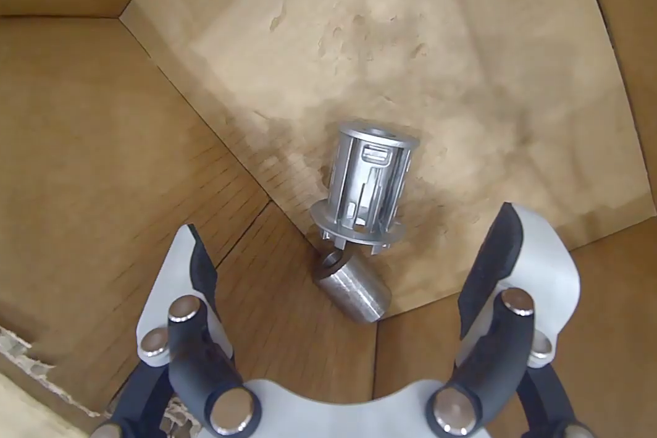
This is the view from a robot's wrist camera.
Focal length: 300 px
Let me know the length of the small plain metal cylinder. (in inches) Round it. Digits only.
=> 2
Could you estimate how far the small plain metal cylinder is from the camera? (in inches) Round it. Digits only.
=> 8
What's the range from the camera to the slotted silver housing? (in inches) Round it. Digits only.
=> 6
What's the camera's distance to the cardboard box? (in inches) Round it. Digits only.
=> 5
